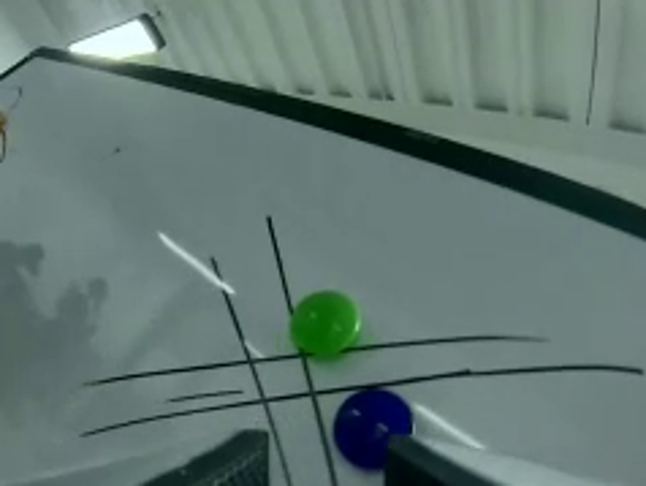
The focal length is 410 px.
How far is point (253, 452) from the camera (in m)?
0.09
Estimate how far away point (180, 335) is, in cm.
18.1
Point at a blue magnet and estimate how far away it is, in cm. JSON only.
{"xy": [373, 422], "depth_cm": 14.0}
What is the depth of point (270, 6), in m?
1.79
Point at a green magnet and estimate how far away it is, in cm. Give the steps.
Pixel: (327, 324)
Endpoints: (289, 325), (359, 325)
Span in pixels = 359 - 289 = 70 px
Physical span ≈ 2.9 cm
Depth = focal length · physical span / span in pixels = 410 · 2.9 / 70 = 17.0 cm
